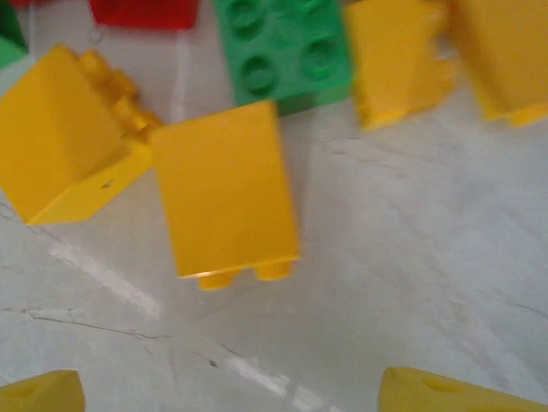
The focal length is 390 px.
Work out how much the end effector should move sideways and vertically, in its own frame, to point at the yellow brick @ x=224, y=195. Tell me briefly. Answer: It's 0.1 inches left and 1.6 inches up.
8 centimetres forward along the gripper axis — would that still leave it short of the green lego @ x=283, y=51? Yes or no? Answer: No.
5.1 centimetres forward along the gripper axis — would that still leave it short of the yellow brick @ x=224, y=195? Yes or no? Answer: No.
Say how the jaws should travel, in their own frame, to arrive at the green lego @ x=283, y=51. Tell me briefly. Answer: It's 0.5 inches right, 2.8 inches up and 1.7 inches forward.
